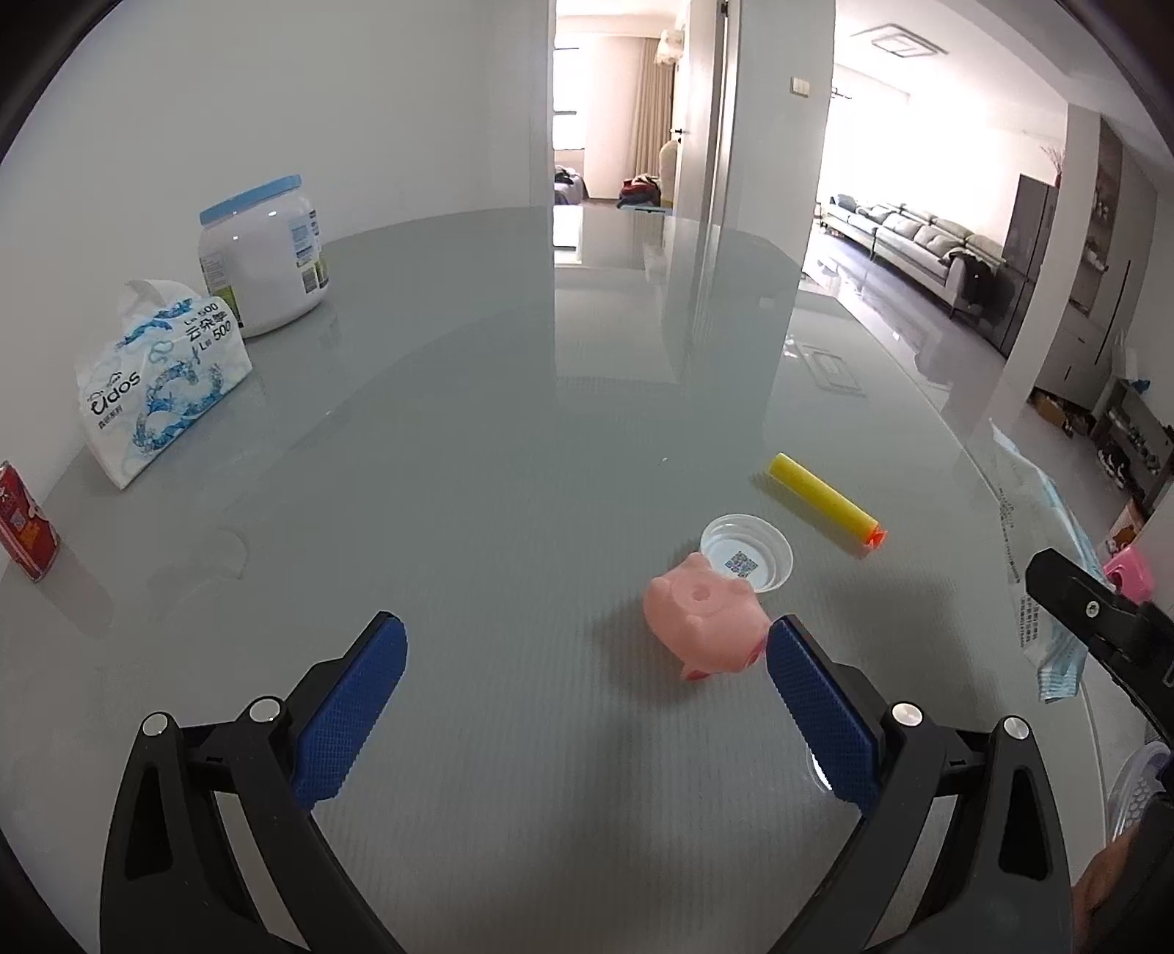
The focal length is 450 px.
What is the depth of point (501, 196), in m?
1.628
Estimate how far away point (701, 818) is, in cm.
11.3
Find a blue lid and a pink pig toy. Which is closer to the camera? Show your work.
Blue lid: at (287, 183), depth ≈ 30.1 cm
Pink pig toy: at (711, 621), depth ≈ 13.1 cm
Comparison: 13.1 < 30.1
Closer: pink pig toy
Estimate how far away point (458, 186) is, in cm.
144.9
